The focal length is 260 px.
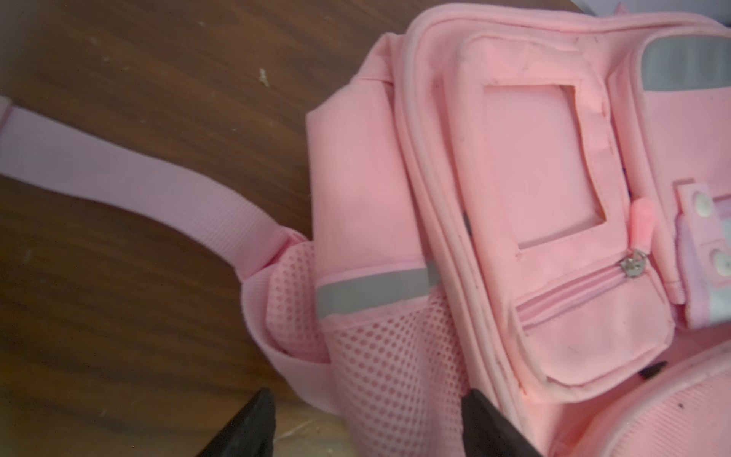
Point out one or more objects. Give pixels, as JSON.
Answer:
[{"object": "mesh side pocket", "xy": [395, 376]}]

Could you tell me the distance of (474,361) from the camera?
103 mm

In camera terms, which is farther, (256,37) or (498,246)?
(256,37)

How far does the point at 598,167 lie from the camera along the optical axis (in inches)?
5.56

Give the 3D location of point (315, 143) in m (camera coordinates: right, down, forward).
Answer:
(-0.020, -0.034, 0.104)

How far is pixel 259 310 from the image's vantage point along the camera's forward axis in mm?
107

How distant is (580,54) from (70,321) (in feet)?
0.899

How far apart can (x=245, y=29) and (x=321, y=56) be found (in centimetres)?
4.1

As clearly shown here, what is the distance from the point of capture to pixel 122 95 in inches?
4.43

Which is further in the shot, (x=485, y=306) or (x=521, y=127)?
(x=521, y=127)

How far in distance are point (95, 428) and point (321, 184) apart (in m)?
0.121

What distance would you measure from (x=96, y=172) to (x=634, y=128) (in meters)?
0.275

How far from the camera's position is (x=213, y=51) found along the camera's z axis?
0.424ft

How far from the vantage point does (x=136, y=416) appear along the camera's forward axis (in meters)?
0.101

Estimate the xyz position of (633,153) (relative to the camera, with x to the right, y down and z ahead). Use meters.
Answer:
(0.156, -0.043, 0.147)

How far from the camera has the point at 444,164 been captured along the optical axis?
4.35 inches

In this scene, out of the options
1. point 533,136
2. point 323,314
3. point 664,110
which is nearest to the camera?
point 323,314

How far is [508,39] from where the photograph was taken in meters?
0.127
